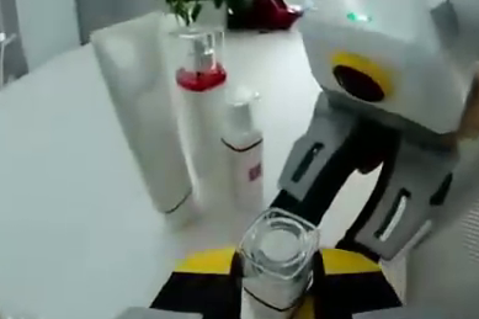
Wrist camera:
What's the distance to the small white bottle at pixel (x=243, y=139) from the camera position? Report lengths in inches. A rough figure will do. 8in
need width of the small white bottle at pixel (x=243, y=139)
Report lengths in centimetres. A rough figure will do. 3cm
